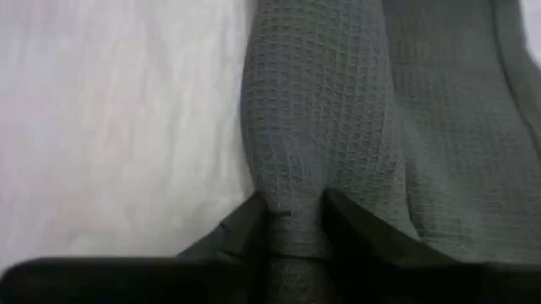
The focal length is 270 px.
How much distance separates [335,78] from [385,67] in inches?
1.18

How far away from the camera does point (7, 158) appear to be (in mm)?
94

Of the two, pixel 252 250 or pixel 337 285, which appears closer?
pixel 252 250

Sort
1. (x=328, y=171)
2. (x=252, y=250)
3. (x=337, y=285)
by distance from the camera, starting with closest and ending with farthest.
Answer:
(x=252, y=250)
(x=337, y=285)
(x=328, y=171)

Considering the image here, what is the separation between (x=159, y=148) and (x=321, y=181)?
0.066m

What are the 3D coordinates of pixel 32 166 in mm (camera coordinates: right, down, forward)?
(-83, 5, 95)

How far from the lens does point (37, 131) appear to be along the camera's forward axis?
3.86 inches

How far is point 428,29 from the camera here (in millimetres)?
174

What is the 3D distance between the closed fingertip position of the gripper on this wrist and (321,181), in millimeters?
14

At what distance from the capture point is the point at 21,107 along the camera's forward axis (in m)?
0.099

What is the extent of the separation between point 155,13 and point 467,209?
7.28 inches

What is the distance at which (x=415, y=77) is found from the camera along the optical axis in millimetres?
168

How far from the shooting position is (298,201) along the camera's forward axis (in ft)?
0.346

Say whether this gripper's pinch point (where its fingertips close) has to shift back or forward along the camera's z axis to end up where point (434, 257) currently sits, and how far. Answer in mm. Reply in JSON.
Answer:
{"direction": "back", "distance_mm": 50}

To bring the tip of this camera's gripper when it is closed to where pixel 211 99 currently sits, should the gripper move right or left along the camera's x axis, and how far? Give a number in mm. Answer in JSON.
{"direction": "left", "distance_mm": 35}

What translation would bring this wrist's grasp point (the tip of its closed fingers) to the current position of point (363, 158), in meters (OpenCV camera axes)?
(0.031, -0.016, 0.013)

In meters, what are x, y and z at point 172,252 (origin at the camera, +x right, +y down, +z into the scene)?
(-0.036, 0.036, 0.099)

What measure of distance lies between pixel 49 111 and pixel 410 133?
0.171m

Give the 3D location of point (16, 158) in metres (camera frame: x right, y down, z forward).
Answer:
(-0.088, 0.002, 0.094)

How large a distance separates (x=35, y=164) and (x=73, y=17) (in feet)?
0.204

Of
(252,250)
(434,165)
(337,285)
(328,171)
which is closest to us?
(252,250)

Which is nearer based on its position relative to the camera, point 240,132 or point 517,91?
point 240,132

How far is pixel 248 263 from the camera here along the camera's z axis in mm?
64

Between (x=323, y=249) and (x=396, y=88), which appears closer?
(x=323, y=249)

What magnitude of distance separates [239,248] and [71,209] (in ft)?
0.238

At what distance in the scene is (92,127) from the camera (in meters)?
0.102

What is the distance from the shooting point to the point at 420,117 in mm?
162
